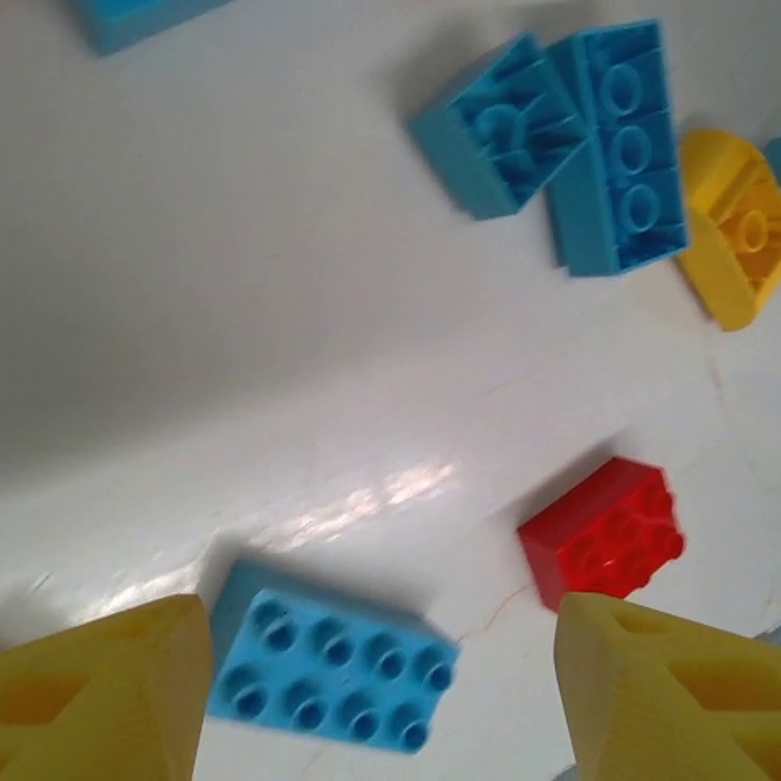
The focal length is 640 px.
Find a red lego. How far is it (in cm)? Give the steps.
Position in the image: (610, 532)
Endpoints: (539, 588), (668, 492)
Size in pixels = sqrt((668 - 539)**2 + (588 - 492)**2) = 161 px
Actual size ~ 5.1 cm
Depth = focal length * actual size / size in pixels = 640 * 5.1 / 161 = 20.3 cm
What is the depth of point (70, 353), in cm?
13.8
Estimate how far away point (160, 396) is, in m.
0.148
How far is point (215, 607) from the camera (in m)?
0.158
